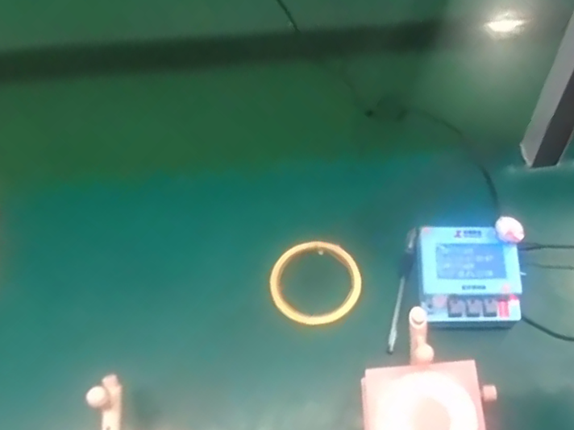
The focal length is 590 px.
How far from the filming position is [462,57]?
2.763 ft

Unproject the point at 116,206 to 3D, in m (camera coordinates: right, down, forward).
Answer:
(-0.193, -0.008, 0.750)

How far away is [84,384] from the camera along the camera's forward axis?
69.2 centimetres

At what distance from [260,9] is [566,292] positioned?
0.615m

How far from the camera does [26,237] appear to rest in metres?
0.729

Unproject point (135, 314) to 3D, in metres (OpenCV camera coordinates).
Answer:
(-0.169, 0.116, 0.727)

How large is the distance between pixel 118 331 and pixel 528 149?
521 mm

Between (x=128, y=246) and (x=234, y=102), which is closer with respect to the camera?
(x=128, y=246)

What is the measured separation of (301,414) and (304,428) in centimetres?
1.4

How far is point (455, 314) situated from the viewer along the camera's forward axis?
57.0cm

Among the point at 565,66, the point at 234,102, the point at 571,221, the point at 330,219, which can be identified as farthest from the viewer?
the point at 234,102

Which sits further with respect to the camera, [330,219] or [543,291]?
[330,219]

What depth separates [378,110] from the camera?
28.95 inches

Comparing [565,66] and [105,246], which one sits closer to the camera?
[565,66]

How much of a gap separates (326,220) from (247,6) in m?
0.402

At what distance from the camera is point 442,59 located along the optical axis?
2.720ft

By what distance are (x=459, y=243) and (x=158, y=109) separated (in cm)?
47.5

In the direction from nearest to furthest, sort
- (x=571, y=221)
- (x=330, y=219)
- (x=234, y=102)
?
(x=571, y=221), (x=330, y=219), (x=234, y=102)

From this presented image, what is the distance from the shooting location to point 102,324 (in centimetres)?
71.9

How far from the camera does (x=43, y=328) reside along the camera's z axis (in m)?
0.706

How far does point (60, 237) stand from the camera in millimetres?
738

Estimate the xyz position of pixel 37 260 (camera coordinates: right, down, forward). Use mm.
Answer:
(-271, 53, 728)

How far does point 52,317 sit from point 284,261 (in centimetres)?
27.0
